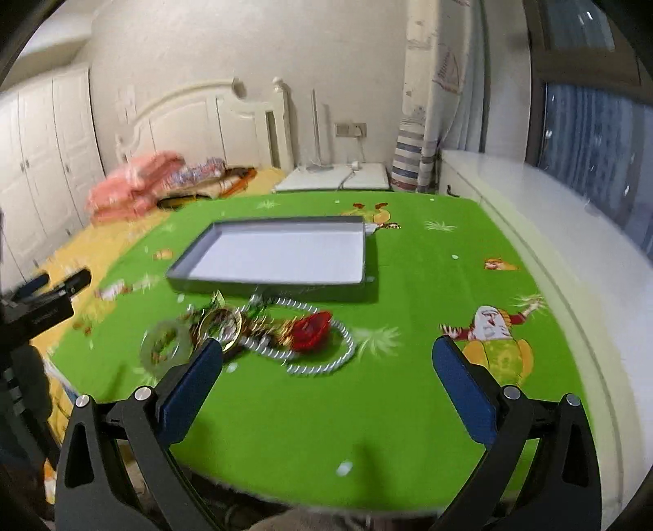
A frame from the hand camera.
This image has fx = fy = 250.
Prompt: Give me the range from the camera to the spot at pixel column 398, row 346. Report lengths in cm. Leave out the unit.
Response: 24.8

Prompt: Along the viewing direction, how far away is the spot at pixel column 315, row 148? Report lengths in cm. Leave out the unit.
Response: 135.6

Prompt: Could you estimate how far the spot at pixel column 500, row 219 is from the camera? Report lengths in cm. Leave out the unit.
Response: 41.9

Prompt: Give me the depth of the spot at pixel column 132, row 204. Report lengths in cm. Leave out the unit.
Response: 111.0

